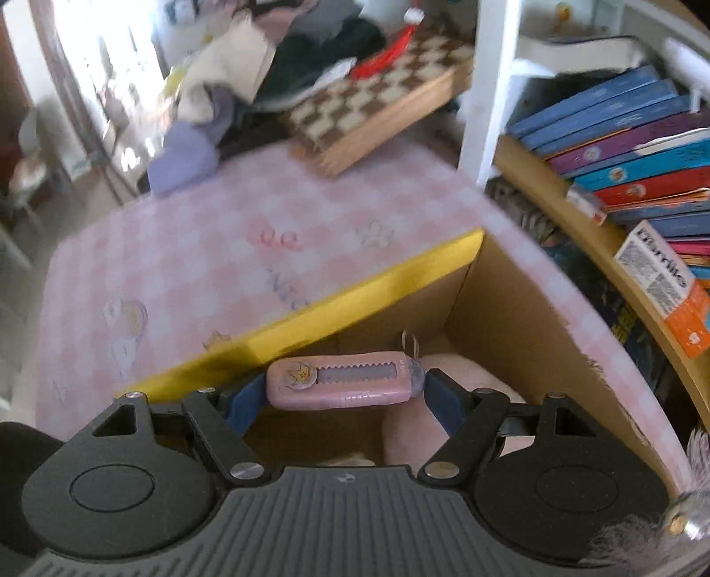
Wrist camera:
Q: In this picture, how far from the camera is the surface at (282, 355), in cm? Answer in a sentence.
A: Measured from the camera, the surface at (282, 355) is 15.6 cm away.
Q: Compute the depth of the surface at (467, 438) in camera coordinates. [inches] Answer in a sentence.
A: The z-distance from the camera to the surface at (467, 438) is 2.6 in.
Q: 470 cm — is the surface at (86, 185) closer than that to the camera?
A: yes
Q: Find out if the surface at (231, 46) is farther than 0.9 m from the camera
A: no
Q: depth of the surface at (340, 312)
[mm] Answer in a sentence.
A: The estimated depth of the surface at (340, 312) from the camera is 156 mm.
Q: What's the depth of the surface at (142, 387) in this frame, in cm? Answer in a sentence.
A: The surface at (142, 387) appears at a camera distance of 12.7 cm.
